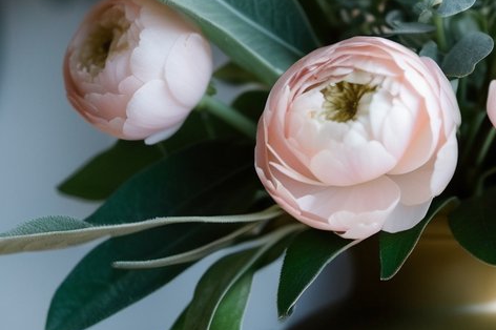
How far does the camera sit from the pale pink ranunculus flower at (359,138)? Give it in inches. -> about 32.0 in
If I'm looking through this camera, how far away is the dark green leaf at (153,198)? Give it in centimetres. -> about 92.4 cm
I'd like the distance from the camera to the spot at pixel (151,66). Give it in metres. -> about 0.868 m
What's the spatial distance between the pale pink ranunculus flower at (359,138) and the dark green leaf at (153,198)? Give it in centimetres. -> about 14.3 cm
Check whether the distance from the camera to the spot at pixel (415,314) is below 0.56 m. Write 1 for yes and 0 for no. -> 0
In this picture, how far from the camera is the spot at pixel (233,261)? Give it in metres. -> about 0.905 m
